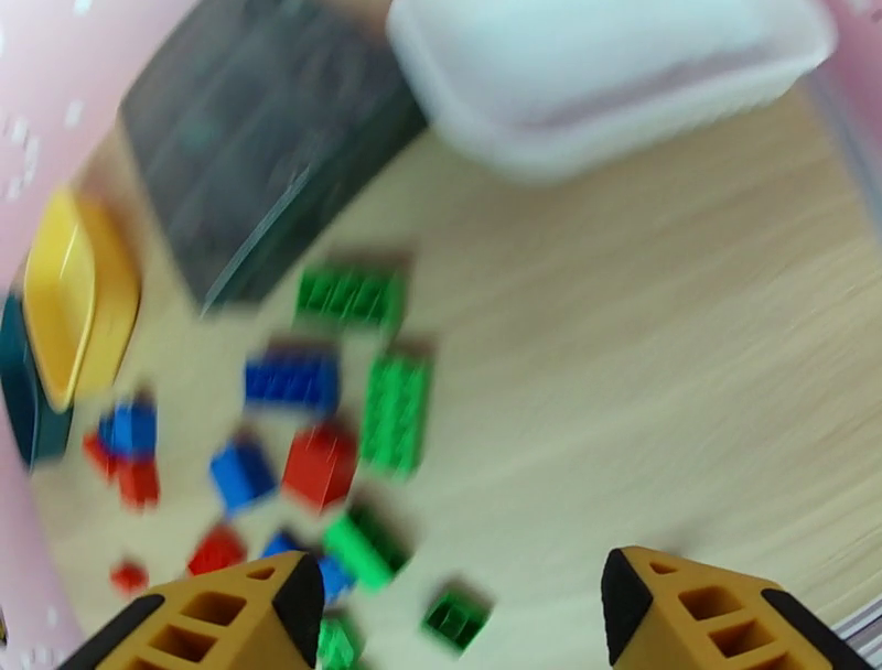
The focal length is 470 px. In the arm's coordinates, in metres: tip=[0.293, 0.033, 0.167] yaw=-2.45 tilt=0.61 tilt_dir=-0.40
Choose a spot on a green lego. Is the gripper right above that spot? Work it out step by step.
Green lego: pixel (390, 443)
Where the gripper would land: (551, 453)
Error right in the picture ≈ -0.085 m
Error up in the picture ≈ 0.005 m
Picture right, in the arm's axes = (cos(yaw), sin(yaw)) = (cos(-2.45), sin(-2.45)) = (-0.770, -0.638)
Picture up, in the arm's axes = (-sin(yaw), cos(yaw)) = (0.638, -0.770)
Move = error right × picture right + error up × picture up = -0.085 × (-0.770, -0.638) + 0.005 × (0.638, -0.770) = (0.069, 0.050) m
Target = tip + move = (0.293, 0.033) + (0.069, 0.050) = (0.362, 0.083) m
Distance to move = √(0.069² + 0.050²) = 0.085 m
Lined up (within 0.02 m)? 0.085 ≥ 0.02, so no
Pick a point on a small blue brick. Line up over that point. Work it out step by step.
Small blue brick: pixel (337, 580)
Where the gripper would land: (551, 453)
Error right in the picture ≈ -0.120 m
Error up in the picture ≈ -0.081 m
Picture right, in the arm's axes = (cos(yaw), sin(yaw)) = (cos(-2.45), sin(-2.45)) = (-0.770, -0.638)
Picture up, in the arm's axes = (-sin(yaw), cos(yaw)) = (0.638, -0.770)
Move = error right × picture right + error up × picture up = -0.120 × (-0.770, -0.638) + (-0.081) × (0.638, -0.770) = (0.041, 0.139) m
Target = tip + move = (0.293, 0.033) + (0.041, 0.139) = (0.334, 0.172) m
Distance to move = √(0.041² + 0.139²) = 0.145 m
Already lined up (within 0.02 m)? 0.145 ≥ 0.02, so no
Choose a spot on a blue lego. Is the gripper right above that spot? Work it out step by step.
Blue lego: pixel (243, 477)
Where the gripper would land: (551, 453)
Error right in the picture ≈ -0.190 m
Error up in the picture ≈ -0.024 m
Picture right, in the arm's axes = (cos(yaw), sin(yaw)) = (cos(-2.45), sin(-2.45)) = (-0.770, -0.638)
Picture up, in the arm's axes = (-sin(yaw), cos(yaw)) = (0.638, -0.770)
Move = error right × picture right + error up × picture up = -0.190 × (-0.770, -0.638) + (-0.024) × (0.638, -0.770) = (0.131, 0.140) m
Target = tip + move = (0.293, 0.033) + (0.131, 0.140) = (0.424, 0.173) m
Distance to move = √(0.131² + 0.140²) = 0.192 m
Lined up (within 0.02 m)? 0.192 ≥ 0.02, so no
